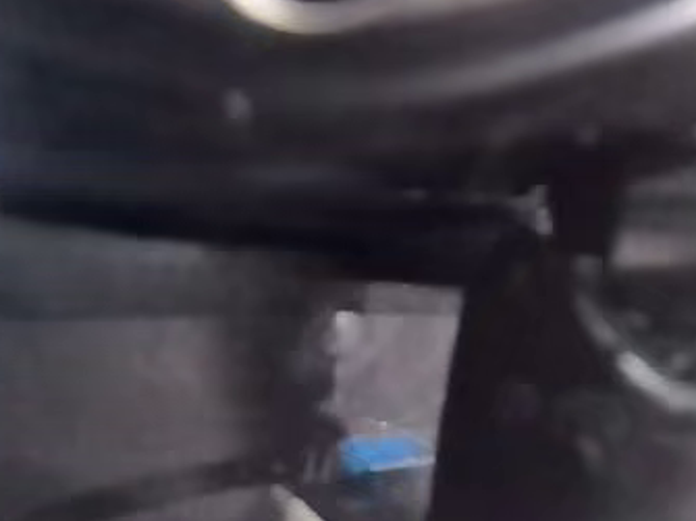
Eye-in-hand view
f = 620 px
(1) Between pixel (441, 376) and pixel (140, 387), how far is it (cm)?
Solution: 3.7 cm
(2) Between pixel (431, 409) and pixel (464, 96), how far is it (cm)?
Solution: 4.2 cm
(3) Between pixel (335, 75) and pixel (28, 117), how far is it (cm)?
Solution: 2.6 cm
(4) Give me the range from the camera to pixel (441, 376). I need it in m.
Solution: 0.078 m
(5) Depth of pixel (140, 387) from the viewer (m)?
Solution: 0.067 m
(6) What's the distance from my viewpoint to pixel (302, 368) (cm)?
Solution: 7.3 cm
